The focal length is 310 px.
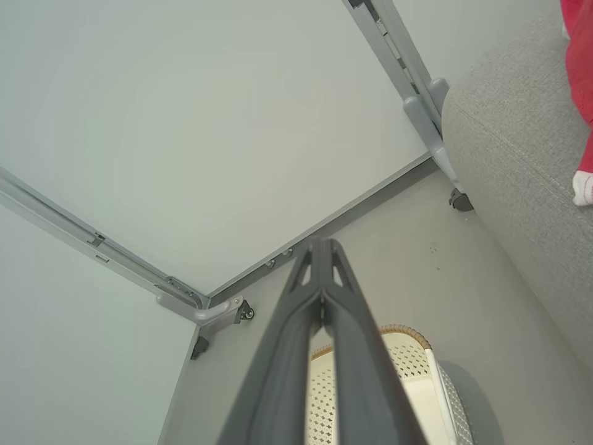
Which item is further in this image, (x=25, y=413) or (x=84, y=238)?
(x=84, y=238)

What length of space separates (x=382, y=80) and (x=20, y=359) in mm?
1032

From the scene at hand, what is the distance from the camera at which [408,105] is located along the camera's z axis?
720 millimetres

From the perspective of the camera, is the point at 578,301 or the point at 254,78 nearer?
the point at 578,301

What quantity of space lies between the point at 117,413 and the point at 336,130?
902 millimetres

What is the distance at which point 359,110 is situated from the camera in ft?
2.435

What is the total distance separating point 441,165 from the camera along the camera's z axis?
72.9 cm

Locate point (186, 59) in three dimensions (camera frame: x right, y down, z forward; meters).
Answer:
(-0.246, -0.369, 0.685)

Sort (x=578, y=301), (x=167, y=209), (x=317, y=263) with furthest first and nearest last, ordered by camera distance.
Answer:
(x=167, y=209) → (x=578, y=301) → (x=317, y=263)

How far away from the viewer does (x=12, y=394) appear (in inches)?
24.81

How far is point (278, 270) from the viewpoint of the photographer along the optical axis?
3.571 feet

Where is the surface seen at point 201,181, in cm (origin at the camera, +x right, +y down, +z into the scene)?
(-26.8, -11.7, 87.3)

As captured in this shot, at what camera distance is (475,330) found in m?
0.516

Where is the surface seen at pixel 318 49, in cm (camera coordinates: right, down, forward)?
(4.9, -38.6, 66.6)

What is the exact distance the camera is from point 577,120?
9.24 inches

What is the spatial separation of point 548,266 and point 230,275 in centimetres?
97.6

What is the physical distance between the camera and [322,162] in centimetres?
82.8

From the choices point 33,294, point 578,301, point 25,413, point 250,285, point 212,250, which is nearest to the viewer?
point 578,301

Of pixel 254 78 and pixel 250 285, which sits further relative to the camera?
pixel 250 285

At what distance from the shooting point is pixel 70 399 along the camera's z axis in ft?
2.306

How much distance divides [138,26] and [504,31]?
0.793m

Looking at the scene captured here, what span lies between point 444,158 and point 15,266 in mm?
1083

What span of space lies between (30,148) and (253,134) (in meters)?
0.605
